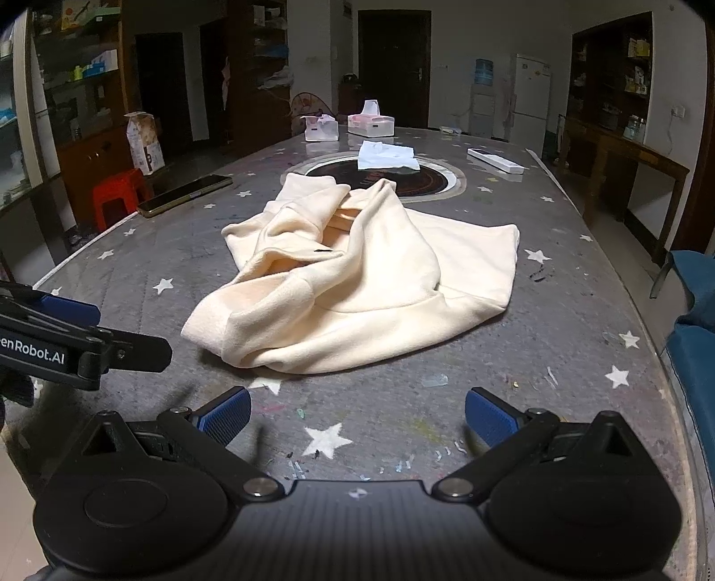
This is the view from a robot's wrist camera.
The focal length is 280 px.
camera depth of the cream sweatshirt near (358, 277)	186 mm.
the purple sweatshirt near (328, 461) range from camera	Not in the image.
3D distance between the spot at pixel (343, 197) and the spot at pixel (314, 239)	67 mm.
